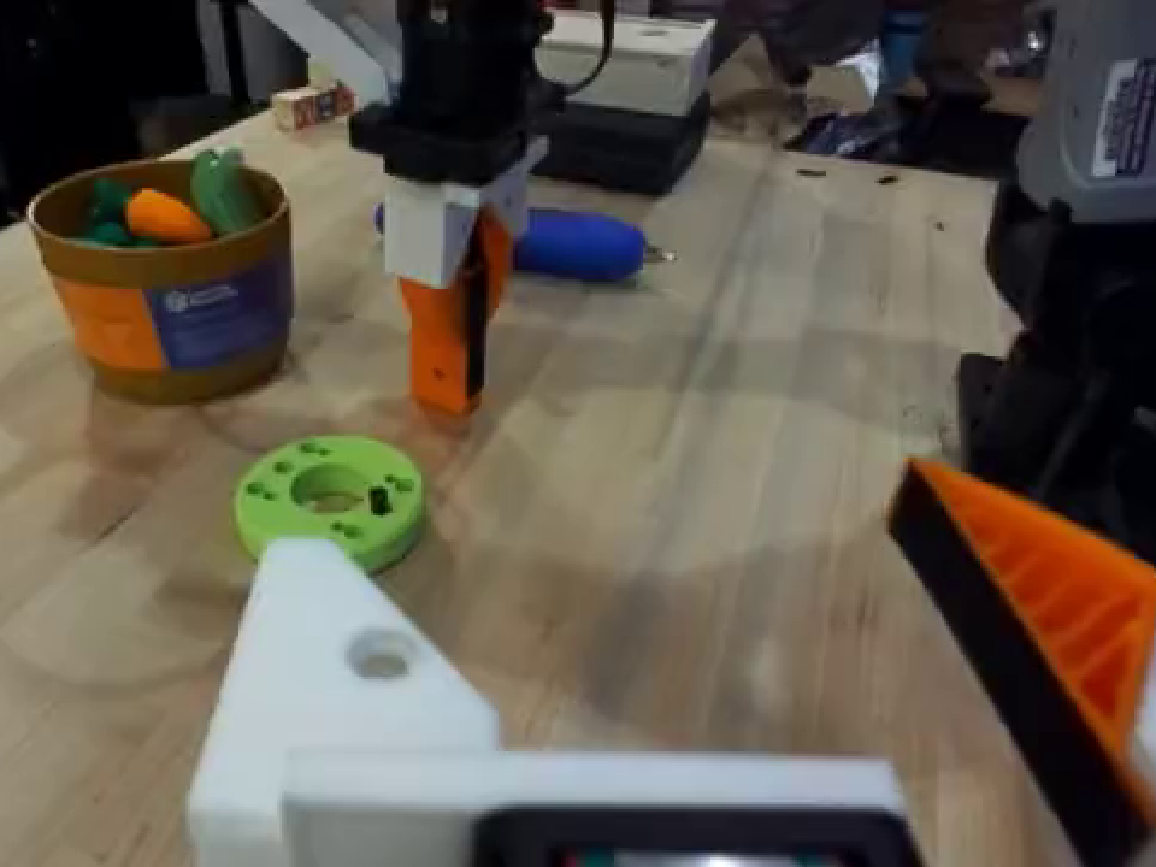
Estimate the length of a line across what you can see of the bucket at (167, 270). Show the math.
Physical span: about 12.3 cm
Edges: (53, 288), (291, 273)
Apparent span = sqrt((291 - 53)^2 + (288 - 273)^2) = 238 px
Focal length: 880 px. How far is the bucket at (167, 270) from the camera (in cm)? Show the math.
Depth = focal length * physical span / apparent span = 880 * 12.3 / 238 = 45.5 cm
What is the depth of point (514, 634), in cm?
37.3
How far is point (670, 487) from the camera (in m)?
0.456
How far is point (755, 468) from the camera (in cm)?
47.2
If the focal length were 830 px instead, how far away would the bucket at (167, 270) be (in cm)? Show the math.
Depth = focal length * physical span / apparent span = 830 * 12.3 / 238 = 42.9 cm
